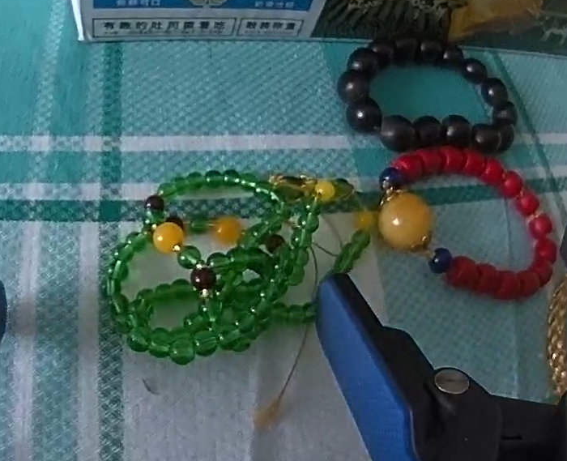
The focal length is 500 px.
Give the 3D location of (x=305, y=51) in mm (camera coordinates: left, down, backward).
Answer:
(-10, -67, -181)

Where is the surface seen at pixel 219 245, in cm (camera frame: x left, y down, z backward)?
(1.8, 0.4, -13.8)

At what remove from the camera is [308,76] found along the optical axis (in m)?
0.175

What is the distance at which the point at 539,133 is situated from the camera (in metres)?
0.204

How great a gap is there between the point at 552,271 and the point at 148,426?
14.3 cm

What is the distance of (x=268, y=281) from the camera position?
12.4 centimetres

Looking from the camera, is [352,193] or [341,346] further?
[352,193]

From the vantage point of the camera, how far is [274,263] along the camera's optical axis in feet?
0.414

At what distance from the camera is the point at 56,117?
0.138 meters

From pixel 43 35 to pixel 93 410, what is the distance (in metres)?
0.125

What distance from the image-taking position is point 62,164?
133 millimetres

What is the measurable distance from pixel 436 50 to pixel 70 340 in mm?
173

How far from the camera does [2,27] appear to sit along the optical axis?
0.145 meters

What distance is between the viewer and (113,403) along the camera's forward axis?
11.3cm

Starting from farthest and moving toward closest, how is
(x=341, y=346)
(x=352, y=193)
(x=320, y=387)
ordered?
(x=352, y=193)
(x=320, y=387)
(x=341, y=346)

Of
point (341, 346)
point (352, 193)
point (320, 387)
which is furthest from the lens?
point (352, 193)

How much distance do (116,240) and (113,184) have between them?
17mm

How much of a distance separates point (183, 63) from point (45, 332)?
100 millimetres

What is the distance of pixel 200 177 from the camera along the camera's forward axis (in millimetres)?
141

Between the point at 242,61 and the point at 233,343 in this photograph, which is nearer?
the point at 233,343

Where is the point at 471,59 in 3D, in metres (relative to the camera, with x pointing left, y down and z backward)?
(-0.084, -0.068, -0.197)

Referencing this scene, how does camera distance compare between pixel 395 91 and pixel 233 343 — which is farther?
pixel 395 91

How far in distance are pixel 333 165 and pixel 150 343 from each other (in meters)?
0.082
